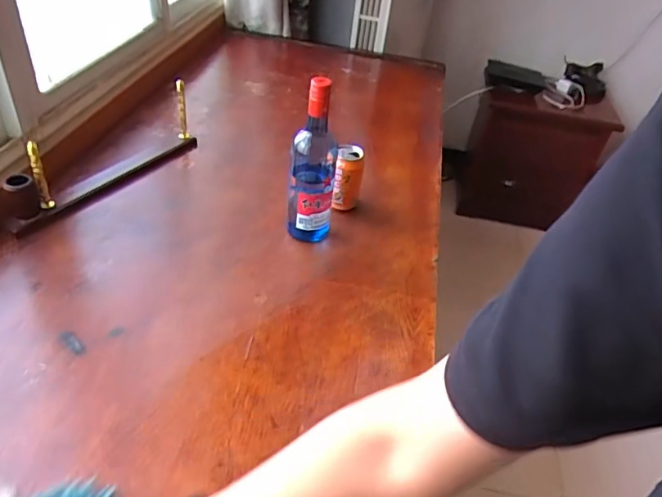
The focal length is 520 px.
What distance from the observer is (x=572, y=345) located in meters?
0.22

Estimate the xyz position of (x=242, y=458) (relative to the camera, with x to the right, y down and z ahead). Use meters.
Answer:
(-0.103, 0.244, 0.612)

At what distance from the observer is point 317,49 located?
1726mm

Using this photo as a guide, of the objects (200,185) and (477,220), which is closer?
(200,185)

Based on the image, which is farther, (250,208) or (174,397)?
(250,208)

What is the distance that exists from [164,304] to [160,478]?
0.27m

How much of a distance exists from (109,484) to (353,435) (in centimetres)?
35.6

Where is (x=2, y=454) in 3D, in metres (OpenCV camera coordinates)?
(-0.364, 0.228, 0.578)

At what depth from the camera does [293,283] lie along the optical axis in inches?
32.80

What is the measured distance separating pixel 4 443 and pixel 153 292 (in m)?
0.28

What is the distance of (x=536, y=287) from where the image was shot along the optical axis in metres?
0.24

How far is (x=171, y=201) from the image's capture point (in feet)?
3.21

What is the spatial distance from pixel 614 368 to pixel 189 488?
1.646 feet

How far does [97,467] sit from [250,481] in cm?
27.6

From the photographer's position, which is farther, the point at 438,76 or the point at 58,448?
the point at 438,76

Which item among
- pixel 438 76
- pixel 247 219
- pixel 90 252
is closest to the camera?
pixel 90 252

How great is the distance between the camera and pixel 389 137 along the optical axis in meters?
1.24

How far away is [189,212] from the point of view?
0.95m

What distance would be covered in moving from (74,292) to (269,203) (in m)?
0.39

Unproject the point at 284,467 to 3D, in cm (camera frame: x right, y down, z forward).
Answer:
(-3.4, 16.0, 38.3)

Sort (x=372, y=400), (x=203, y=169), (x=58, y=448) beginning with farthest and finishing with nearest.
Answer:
(x=203, y=169)
(x=58, y=448)
(x=372, y=400)

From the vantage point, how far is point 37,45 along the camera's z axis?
2080 mm

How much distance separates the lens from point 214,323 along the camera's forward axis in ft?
2.53
